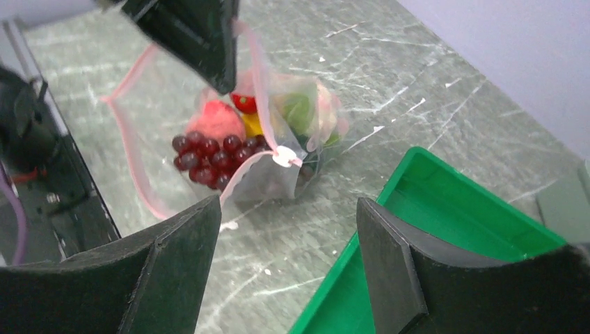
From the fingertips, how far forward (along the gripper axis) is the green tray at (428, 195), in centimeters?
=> 18.8 centimeters
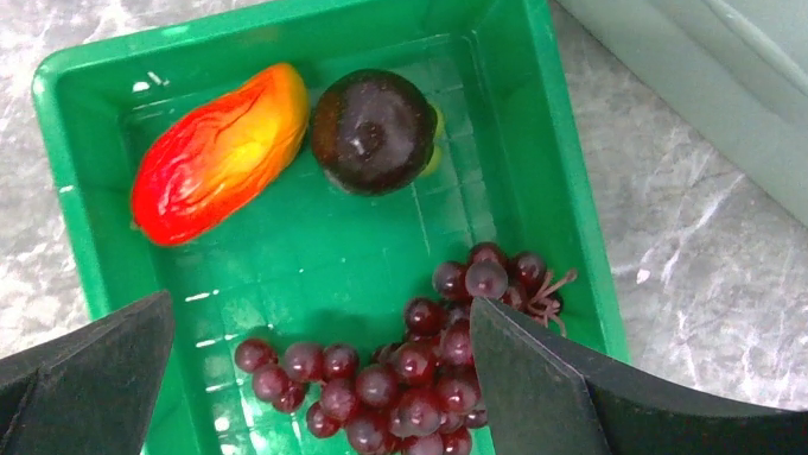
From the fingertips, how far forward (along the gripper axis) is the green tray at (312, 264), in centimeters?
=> 10.1 centimeters
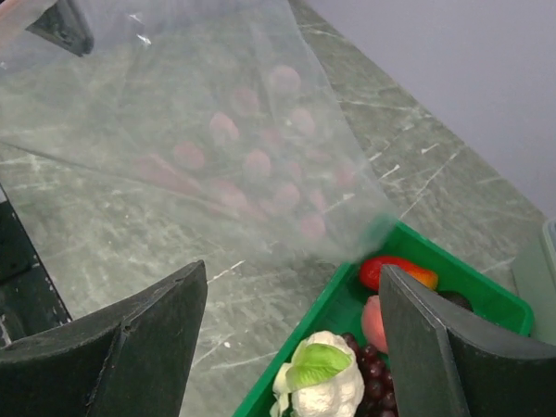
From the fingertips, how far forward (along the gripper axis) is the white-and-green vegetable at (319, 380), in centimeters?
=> 4.5 centimeters
